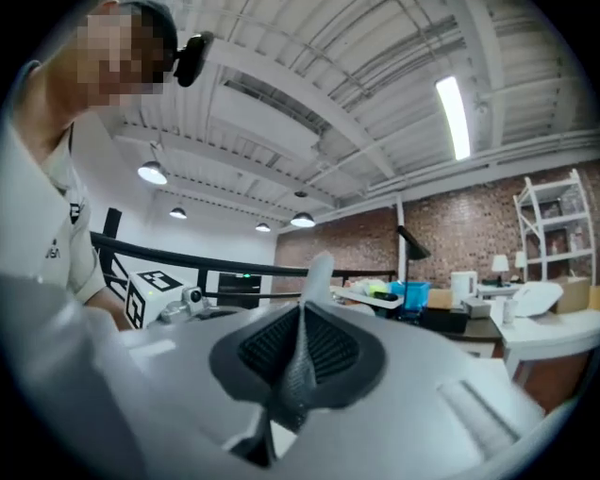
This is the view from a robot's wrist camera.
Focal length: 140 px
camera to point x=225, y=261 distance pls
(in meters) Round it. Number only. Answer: 0.9
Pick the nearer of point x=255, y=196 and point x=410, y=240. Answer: point x=410, y=240
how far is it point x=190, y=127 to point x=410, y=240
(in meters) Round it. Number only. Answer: 3.4
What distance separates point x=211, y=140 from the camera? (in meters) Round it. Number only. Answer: 2.1
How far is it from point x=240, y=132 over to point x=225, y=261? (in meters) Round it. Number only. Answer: 2.0
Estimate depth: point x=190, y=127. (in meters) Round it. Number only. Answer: 1.7
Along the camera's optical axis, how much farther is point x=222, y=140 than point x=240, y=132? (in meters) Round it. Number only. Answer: 0.4
